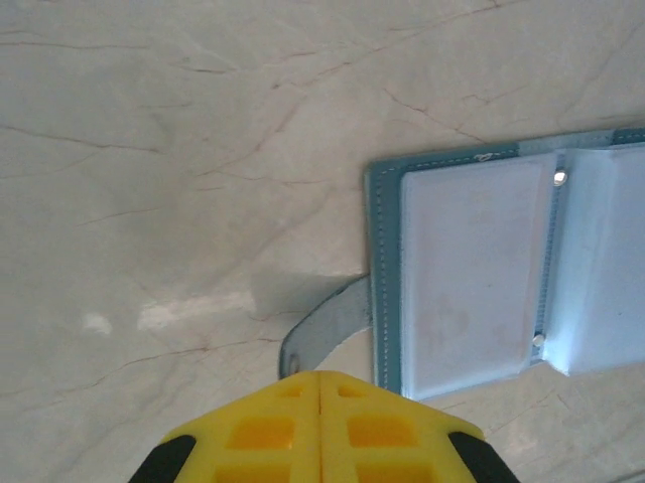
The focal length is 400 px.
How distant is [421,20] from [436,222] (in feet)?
0.210

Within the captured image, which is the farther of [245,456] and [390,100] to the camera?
[390,100]

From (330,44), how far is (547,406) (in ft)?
0.656

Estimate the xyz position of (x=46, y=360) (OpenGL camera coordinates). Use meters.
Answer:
(-0.084, -0.037, -0.123)

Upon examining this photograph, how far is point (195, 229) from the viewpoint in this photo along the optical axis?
0.122 m

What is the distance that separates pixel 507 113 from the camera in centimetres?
13.9

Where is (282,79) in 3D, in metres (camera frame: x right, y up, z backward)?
(-0.010, 0.048, -0.115)

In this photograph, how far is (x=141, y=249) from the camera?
0.120m

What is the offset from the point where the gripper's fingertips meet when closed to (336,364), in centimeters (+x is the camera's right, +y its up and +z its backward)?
(0.7, -1.2, -6.1)

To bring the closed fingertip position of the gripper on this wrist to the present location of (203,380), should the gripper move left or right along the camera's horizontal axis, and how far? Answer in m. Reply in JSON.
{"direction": "left", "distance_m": 0.041}

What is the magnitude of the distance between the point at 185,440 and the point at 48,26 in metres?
0.102

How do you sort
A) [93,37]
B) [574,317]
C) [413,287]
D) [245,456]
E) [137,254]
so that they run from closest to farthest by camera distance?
1. [245,456]
2. [93,37]
3. [137,254]
4. [413,287]
5. [574,317]

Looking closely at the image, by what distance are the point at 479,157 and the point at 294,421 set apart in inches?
4.31

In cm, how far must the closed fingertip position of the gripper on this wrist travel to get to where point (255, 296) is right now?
5.1

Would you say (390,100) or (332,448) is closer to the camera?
(332,448)

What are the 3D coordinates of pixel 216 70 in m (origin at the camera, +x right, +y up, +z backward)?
(-0.028, 0.048, -0.110)

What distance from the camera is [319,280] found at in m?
0.140

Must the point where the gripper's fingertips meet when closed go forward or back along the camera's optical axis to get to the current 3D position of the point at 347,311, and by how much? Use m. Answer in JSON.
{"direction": "forward", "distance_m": 0.051}

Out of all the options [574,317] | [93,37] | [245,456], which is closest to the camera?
[245,456]

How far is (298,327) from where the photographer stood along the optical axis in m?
0.140

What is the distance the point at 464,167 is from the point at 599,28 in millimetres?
71

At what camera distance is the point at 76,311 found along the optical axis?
0.394 ft

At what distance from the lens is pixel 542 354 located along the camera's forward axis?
173 mm

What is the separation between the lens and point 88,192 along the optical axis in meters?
0.111

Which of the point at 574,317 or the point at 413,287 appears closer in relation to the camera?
the point at 413,287

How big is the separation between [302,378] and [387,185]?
0.072m

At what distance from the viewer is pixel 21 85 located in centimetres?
9.9
